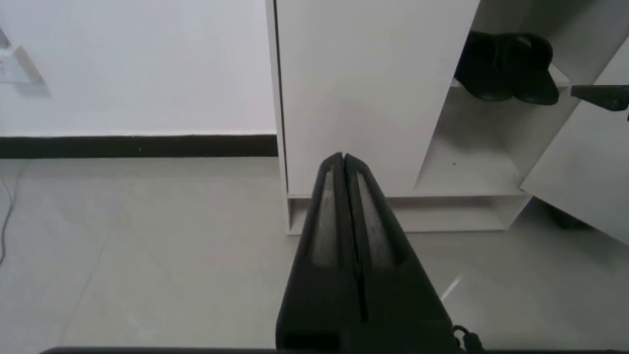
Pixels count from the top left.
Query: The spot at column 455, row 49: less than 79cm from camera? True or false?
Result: True
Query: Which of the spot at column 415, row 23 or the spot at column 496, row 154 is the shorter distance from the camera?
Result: The spot at column 415, row 23
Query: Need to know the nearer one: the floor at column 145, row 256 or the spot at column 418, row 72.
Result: The spot at column 418, row 72
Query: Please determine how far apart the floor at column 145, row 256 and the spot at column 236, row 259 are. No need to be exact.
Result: Around 21cm
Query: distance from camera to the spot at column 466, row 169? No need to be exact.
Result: Around 76cm
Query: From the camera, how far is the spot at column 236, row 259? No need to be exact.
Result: Around 76cm
